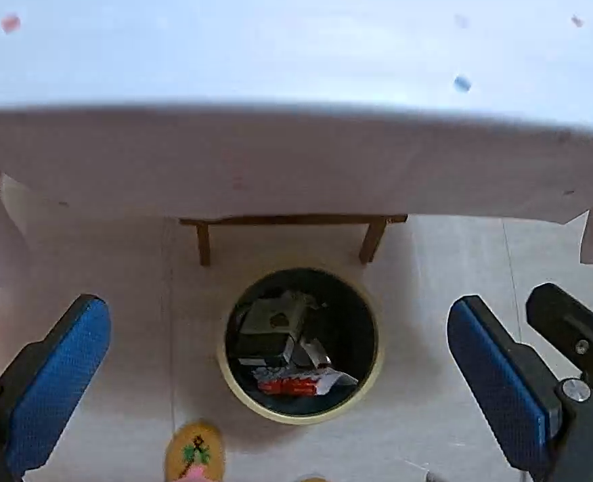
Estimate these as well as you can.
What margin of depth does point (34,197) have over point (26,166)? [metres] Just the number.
0.562

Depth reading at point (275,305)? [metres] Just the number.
0.706

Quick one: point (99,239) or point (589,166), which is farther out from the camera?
point (99,239)

